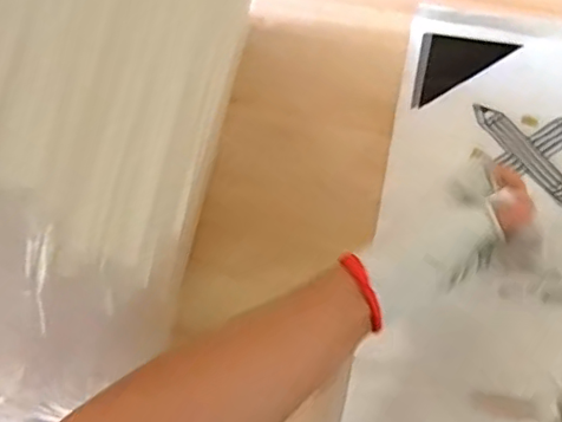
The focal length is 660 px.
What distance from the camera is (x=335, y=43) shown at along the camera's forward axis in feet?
2.379

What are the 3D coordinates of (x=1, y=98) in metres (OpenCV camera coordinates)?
(-0.107, -0.045, 0.280)

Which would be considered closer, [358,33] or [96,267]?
[96,267]

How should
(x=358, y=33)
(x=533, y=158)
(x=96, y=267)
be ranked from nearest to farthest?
(x=96, y=267)
(x=533, y=158)
(x=358, y=33)

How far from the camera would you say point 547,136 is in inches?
25.39

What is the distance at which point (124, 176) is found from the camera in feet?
1.432

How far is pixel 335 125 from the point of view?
683mm

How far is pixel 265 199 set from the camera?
0.664 meters

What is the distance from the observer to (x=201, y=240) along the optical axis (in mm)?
655

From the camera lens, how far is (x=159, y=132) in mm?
484

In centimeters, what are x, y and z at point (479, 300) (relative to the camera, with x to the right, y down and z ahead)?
(17.2, 7.7, 55.6)

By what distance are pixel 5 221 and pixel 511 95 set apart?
1.762 feet

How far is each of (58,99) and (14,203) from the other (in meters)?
0.060

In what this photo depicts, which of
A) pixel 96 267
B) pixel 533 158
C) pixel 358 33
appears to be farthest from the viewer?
pixel 358 33

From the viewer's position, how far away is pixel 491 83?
2.240 ft

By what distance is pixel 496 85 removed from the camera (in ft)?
2.230

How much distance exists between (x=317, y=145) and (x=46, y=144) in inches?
14.95

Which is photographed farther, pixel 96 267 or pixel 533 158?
pixel 533 158

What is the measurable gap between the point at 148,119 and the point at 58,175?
130mm

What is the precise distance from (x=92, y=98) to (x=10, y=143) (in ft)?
0.281

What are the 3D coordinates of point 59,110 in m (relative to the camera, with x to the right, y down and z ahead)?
(-0.102, -0.049, 0.334)

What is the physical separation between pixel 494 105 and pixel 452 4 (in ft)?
0.487
